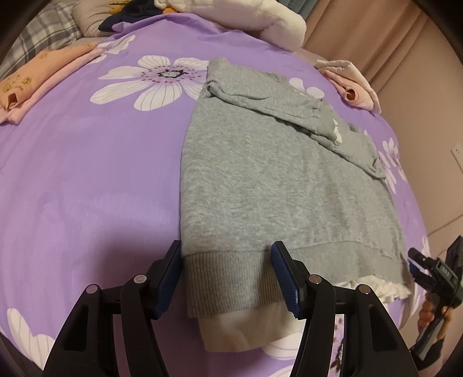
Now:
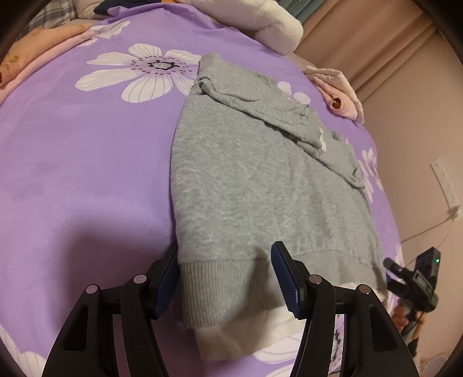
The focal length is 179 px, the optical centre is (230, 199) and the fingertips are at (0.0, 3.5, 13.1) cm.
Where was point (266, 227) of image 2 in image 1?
[276, 218]
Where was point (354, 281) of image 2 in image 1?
[374, 274]
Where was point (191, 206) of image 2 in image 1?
[194, 202]
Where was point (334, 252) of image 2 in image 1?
[352, 244]
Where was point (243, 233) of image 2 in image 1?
[252, 224]
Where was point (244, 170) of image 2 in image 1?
[255, 165]
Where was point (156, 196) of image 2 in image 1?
[166, 196]
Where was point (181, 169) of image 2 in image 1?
[189, 168]
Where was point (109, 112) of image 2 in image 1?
[123, 122]
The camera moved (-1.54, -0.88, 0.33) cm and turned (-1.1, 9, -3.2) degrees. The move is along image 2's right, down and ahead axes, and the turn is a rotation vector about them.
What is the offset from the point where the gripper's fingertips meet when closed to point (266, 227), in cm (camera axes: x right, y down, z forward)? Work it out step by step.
Match in image 1: (276, 218)
Lens distortion: small
Corrected for the turn = (276, 218) rotated by (1.1, -9, 3.2) degrees = (246, 216)
Shift in x = 246 - 266 = -20 px
Pixels from centre = 246 - 230 = 16 px
Depth = (focal length * move right - pixels from centre * move ahead) / shift = (179 * (-1.54) - 16 * 0.33) / (-20) = (-275.66 - 5.28) / (-20) = -280.94 / (-20) = 14.0 cm
Right of the camera = (x - centre x) * depth / focal length = (266 - 230) * 14.0 / 179 = 2.8 cm
Down from the camera = (y - centre y) * depth / focal length = (227 - 199) * 14.0 / 179 = 2.2 cm
Offset = (right, down, depth) - fingertips = (2.8, 2.2, 14.0) - (0.0, 3.5, 13.1) = (2.8, -1.3, 0.9) cm
Between the fingers? maybe
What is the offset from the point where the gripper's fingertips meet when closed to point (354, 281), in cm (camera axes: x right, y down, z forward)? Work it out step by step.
Match in image 1: (374, 274)
Lens distortion: too large to triangulate
Depth by eye ~ 16.6 cm
Right of the camera ~ 15.3 cm
Down from the camera ~ 10.2 cm
Offset = (right, down, depth) - fingertips = (15.3, 10.2, 16.6) - (0.0, 3.5, 13.1) = (15.3, 6.7, 3.5) cm
Between the fingers? no
